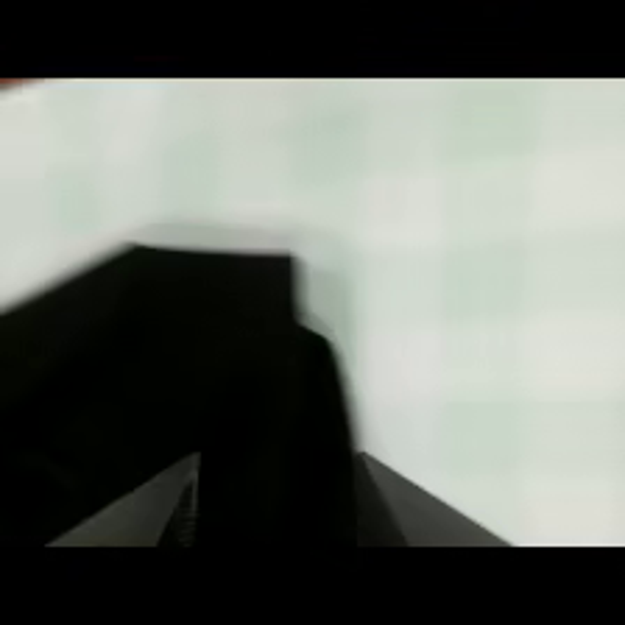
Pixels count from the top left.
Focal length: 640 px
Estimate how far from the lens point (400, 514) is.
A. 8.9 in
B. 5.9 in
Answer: B.
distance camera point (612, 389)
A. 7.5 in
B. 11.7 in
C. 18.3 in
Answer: B.
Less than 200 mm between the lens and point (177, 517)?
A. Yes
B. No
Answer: A.
